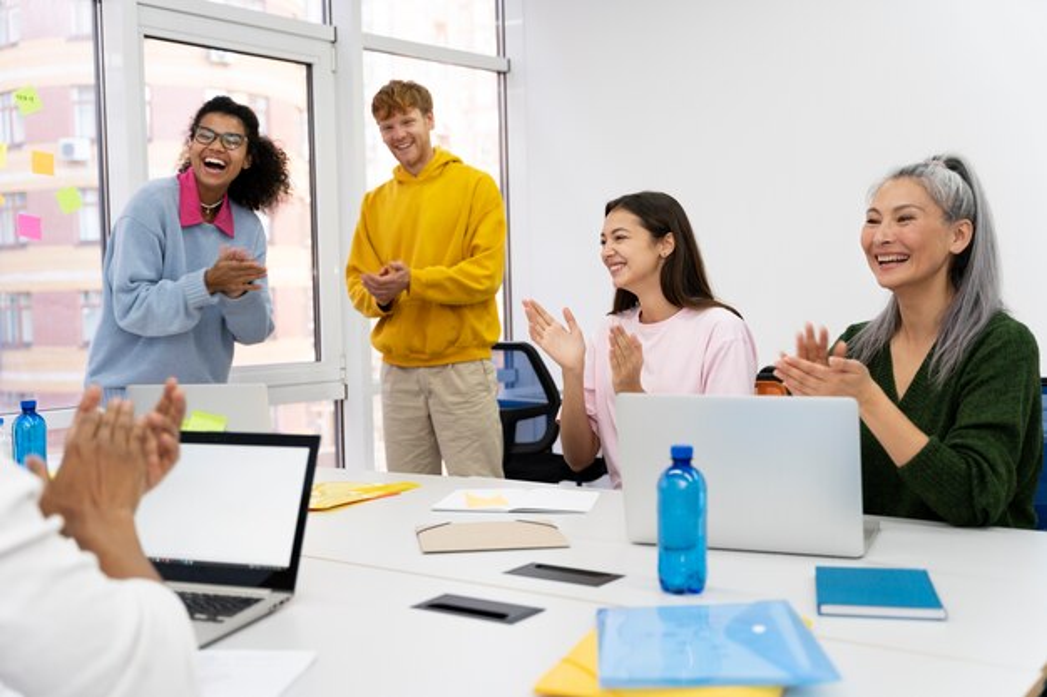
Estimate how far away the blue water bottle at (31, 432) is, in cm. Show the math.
Endpoints: (24, 399), (24, 464)
Actual size ≈ 14.9 cm
Size in pixels = 464 - 399 = 65 px
Focal length ≈ 1050 px
Distance = focal length · actual size / size in pixels = 1050 · 14.9 / 65 = 240.7 cm
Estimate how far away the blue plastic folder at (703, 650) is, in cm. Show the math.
Endpoints: (598, 661), (830, 658)
Actual size ≈ 27.3 cm
Size in pixels = √((830 - 598)² + (661 - 658)²) = 232 px
Distance = focal length · actual size / size in pixels = 1050 · 27.3 / 232 = 123.6 cm
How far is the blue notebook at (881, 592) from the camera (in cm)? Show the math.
Endpoints: (815, 592), (939, 595)
Actual size ≈ 17.8 cm
Size in pixels = √((939 - 815)² + (595 - 592)²) = 124 px
Distance = focal length · actual size / size in pixels = 1050 · 17.8 / 124 = 150.7 cm
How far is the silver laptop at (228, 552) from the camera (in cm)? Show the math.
Endpoints: (205, 431), (205, 647)
Actual size ≈ 35.1 cm
Size in pixels = 647 - 431 = 216 px
Distance = focal length · actual size / size in pixels = 1050 · 35.1 / 216 = 170.6 cm
